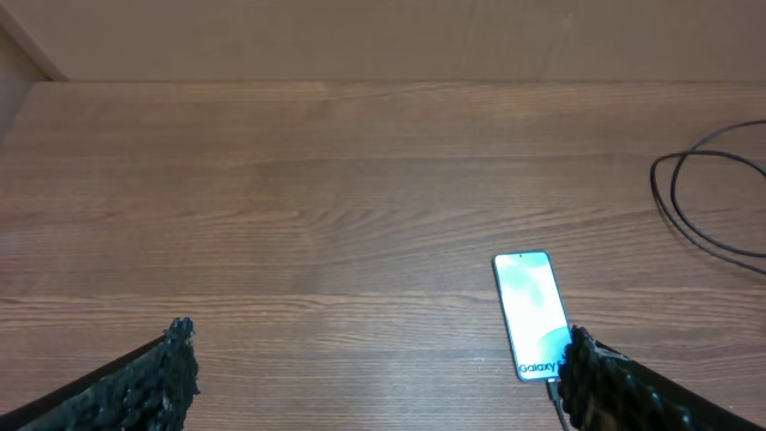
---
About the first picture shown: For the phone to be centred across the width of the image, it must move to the left.
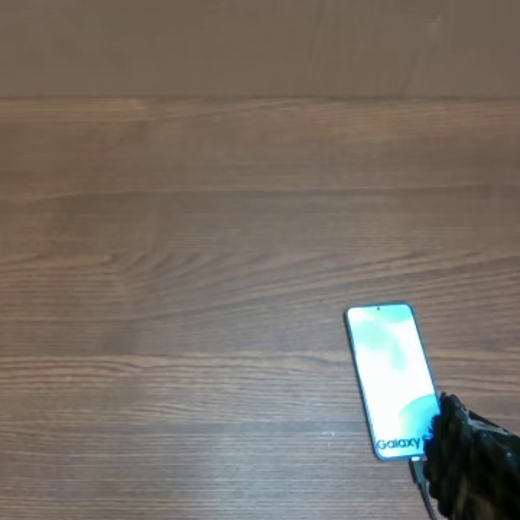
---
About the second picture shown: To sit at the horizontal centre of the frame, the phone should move left.
